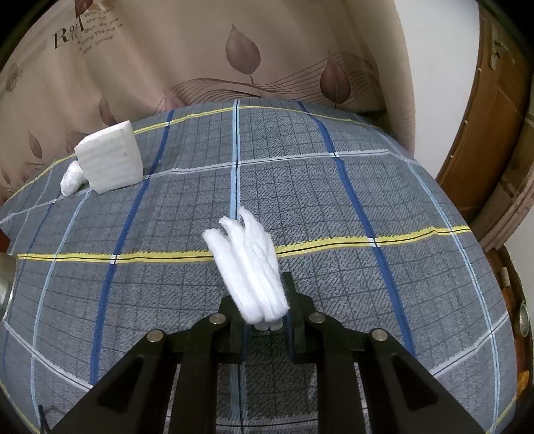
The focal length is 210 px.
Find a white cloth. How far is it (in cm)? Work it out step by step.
Pixel: (245, 255)
Endpoints: (225, 284), (276, 260)
Size in the image = sqrt((276 - 225)**2 + (284 - 260)**2) = 56 px
True size ~ 2.7 cm
Distance = focal length * true size / size in the image = 210 * 2.7 / 56 = 10.1 cm
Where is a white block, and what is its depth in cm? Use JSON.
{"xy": [108, 154], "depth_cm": 15.7}
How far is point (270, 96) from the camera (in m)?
0.301
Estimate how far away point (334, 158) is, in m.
0.195
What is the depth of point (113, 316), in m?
0.105
